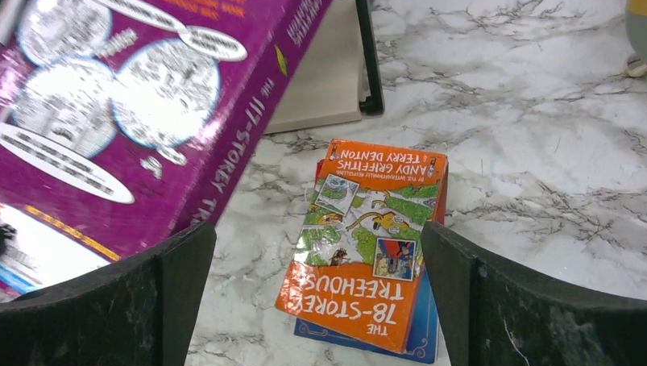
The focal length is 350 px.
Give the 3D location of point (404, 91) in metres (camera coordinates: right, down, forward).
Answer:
(0.112, -0.127, 0.484)

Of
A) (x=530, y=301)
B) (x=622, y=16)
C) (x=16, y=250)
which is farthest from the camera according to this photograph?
(x=622, y=16)

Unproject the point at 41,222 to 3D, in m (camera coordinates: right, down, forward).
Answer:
(-0.121, 0.017, 0.150)

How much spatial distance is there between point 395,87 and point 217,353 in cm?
42.4

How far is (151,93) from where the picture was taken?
0.154 meters

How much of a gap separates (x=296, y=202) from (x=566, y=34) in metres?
0.409

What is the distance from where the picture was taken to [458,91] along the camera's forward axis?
454 mm

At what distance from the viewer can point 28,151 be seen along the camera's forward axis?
156mm

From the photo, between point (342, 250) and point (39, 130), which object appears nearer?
point (39, 130)

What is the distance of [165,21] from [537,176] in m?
0.387

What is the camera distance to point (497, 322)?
8.3cm

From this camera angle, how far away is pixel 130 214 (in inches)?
5.72

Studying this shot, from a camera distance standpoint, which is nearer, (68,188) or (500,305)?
(500,305)

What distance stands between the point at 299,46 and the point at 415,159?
233 mm

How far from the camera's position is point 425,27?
51.3 centimetres

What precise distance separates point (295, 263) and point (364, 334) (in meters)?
0.099

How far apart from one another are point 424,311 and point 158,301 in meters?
0.273

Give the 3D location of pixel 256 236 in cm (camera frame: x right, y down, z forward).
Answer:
(-9.1, 7.4, 48.1)

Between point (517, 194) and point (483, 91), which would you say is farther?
point (483, 91)

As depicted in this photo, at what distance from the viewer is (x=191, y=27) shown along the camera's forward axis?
0.157 meters

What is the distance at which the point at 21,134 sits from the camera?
15.8 centimetres

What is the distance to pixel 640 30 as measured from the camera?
328 millimetres

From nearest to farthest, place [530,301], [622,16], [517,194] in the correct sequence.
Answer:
1. [530,301]
2. [517,194]
3. [622,16]
